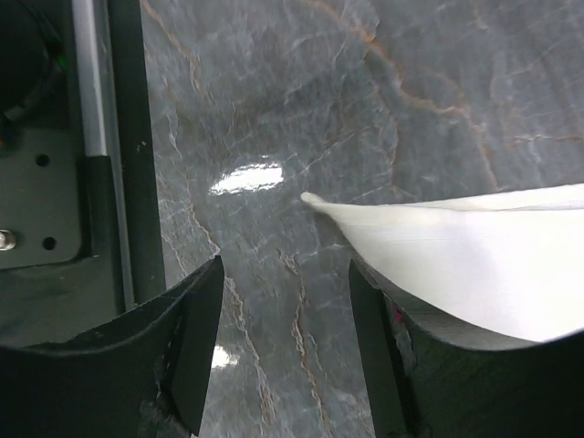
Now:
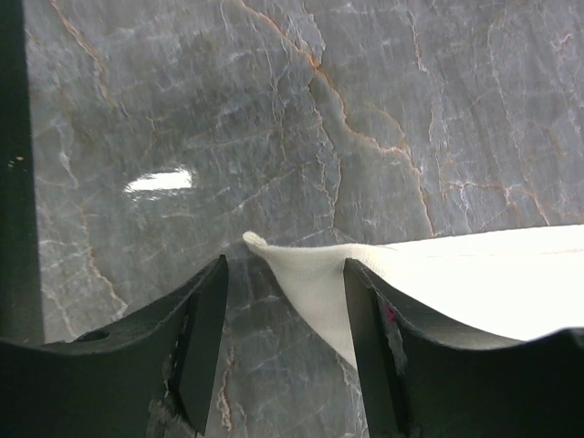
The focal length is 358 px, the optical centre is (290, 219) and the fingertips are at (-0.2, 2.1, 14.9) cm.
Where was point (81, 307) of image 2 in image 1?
[187, 249]
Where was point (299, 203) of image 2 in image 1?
[359, 163]
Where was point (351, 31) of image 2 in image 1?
[404, 3]
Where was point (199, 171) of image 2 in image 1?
[271, 141]
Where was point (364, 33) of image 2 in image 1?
[417, 2]
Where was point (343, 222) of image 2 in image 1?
[401, 179]
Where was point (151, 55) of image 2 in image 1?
[231, 51]
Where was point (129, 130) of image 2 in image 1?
[216, 112]
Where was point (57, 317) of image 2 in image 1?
[172, 256]
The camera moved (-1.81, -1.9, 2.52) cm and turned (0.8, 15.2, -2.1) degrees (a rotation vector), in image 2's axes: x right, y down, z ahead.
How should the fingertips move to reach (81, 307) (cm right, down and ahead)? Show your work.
Match in image 1: (187, 249)
Lens distortion: small
With the camera's turn undone = (187, 249) rotated by (-0.8, -15.2, 2.1) degrees = (71, 252)
Parallax in y = 252 − 307 = -55 px
Pixels from centre = 252 − 219 = 33 px
Depth = (focal length × move down − pixels from centre × move ahead) / parallax = (358 × (-1.9) − 33 × 2.52) / (-55) = (-680.2 − 83.16) / (-55) = -763.36 / (-55) = 13.9 cm
Right of the camera = (x − centre x) × depth / focal length = (81 − 290) × 13.9 / 358 = -8.1 cm
Down from the camera = (y − centre y) × depth / focal length = (307 − 219) × 13.9 / 358 = 3.4 cm
From the fingertips = (right, down, depth) − fingertips = (-8.1, 3.4, 13.9) − (-0.2, 2.1, 14.9) = (-7.9, 1.3, -1.0) cm
Between the fingers? no
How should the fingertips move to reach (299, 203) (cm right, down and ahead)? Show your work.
Match in image 1: (359, 163)
Lens distortion: small
With the camera's turn undone = (359, 163) rotated by (-0.8, -15.2, 2.1) degrees = (265, 170)
Parallax in x = 265 − 299 = -34 px
Pixels from centre = 265 − 290 = -25 px
Depth = (focal length × move right − pixels from centre × move ahead) / parallax = (358 × (-1.81) − (-25) × 2.52) / (-34) = (-647.98 − (-63)) / (-34) = -584.98 / (-34) = 17.2 cm
Right of the camera = (x − centre x) × depth / focal length = (299 − 290) × 17.2 / 358 = 0.4 cm
Down from the camera = (y − centre y) × depth / focal length = (203 − 219) × 17.2 / 358 = -0.8 cm
From the fingertips = (right, down, depth) − fingertips = (0.4, -0.8, 17.2) − (-0.2, 2.1, 14.9) = (0.6, -2.9, 2.3) cm
Between the fingers? no
